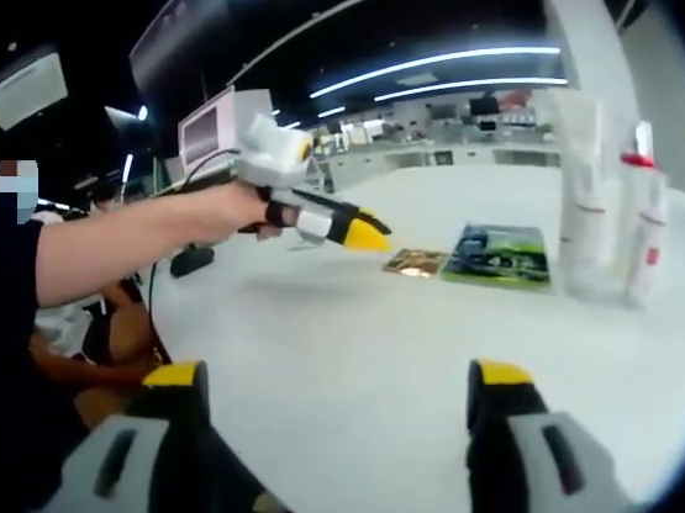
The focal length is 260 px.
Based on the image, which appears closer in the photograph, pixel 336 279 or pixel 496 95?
pixel 336 279

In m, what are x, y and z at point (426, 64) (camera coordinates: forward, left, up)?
(3.480, -1.513, 3.386)

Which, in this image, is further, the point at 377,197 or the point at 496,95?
the point at 496,95

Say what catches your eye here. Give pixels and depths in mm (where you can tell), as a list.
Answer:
- gold sachet (416,262): 299 mm
- green sachet (500,257): 252 mm
- seated person (78,331)

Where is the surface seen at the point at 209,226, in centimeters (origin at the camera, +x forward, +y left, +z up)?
(24.7, 14.0, 3.2)

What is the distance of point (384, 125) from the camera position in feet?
14.430

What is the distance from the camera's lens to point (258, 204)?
261mm

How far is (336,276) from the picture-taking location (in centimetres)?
30.8

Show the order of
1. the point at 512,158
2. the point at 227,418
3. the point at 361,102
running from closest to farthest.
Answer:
the point at 227,418 → the point at 512,158 → the point at 361,102

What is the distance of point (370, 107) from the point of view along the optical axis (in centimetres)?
434.9

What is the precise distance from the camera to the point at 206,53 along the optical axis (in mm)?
2315

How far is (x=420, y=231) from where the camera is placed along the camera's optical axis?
38.6cm

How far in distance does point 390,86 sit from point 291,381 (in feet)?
16.777

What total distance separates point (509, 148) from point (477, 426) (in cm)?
262.3

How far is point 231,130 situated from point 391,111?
14.944 feet

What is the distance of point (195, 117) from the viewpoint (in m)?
0.695

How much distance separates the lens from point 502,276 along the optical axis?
22.0 cm

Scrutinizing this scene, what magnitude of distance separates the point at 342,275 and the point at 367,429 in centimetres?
19.9
